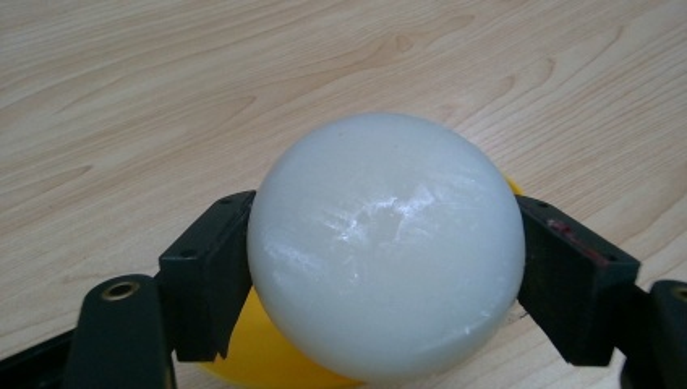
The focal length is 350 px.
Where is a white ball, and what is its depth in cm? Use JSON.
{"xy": [388, 239], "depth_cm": 7.4}
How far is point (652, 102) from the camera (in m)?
0.22
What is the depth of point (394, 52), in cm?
23.1
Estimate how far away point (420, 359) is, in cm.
6.9
